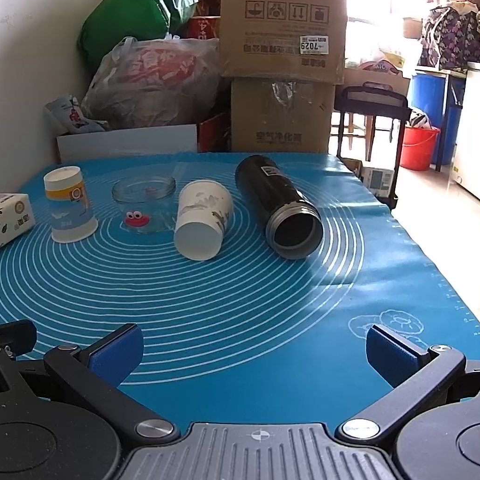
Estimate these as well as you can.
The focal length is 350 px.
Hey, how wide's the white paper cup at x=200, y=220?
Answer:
Around 2.2 inches
